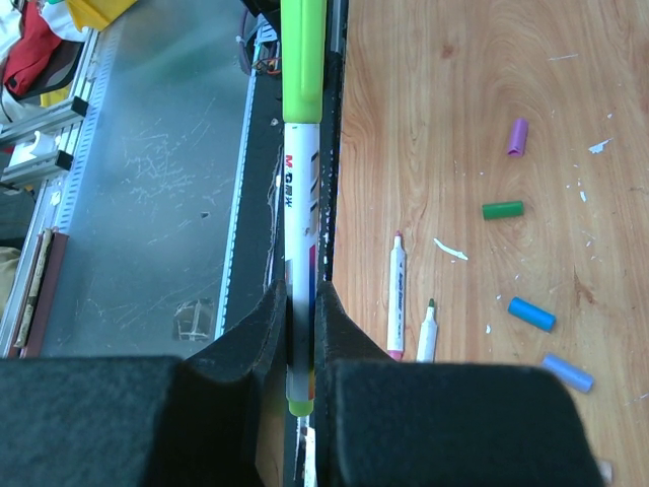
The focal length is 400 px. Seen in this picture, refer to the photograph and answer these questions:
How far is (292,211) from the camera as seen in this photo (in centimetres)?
11.3

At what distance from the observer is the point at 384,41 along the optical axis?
1.445 ft

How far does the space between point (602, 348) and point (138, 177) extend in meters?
0.577

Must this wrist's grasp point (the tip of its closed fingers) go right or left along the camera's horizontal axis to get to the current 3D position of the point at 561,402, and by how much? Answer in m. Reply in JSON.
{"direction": "right", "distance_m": 0.026}

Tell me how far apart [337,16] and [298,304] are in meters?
0.470

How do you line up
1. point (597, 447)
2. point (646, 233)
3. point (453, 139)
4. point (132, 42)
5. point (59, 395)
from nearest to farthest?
point (59, 395) < point (597, 447) < point (646, 233) < point (453, 139) < point (132, 42)

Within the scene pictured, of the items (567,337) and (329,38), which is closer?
(567,337)

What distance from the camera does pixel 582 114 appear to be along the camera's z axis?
1.048 feet

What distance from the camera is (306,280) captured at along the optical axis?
0.391ft

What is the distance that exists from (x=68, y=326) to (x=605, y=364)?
2.008 feet

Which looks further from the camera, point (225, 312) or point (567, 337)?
point (225, 312)

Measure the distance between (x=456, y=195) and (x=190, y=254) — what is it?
0.311m

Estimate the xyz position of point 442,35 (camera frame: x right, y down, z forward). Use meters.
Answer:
(0.126, -0.214, 0.406)

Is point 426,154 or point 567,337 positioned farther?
point 426,154

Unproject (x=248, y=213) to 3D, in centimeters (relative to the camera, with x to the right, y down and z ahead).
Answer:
(-8.3, -3.1, 45.1)

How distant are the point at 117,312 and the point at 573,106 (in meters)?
0.546

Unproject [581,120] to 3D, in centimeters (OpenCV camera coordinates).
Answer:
(21.2, -9.8, 31.8)

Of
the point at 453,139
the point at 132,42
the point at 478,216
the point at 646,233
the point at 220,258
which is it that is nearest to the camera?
the point at 646,233

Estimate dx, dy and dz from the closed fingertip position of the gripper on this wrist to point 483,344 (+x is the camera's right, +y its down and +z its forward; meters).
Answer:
(0.131, 0.060, 0.153)

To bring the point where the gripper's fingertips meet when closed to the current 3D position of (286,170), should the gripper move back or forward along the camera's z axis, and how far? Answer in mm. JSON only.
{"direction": "back", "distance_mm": 38}

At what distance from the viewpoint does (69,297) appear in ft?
1.842

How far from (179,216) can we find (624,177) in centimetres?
46.1

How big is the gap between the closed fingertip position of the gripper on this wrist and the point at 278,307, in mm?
36

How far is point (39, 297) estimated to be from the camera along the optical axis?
1.828 feet

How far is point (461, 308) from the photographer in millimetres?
317

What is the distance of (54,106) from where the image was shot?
2.365ft

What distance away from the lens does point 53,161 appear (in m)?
0.665
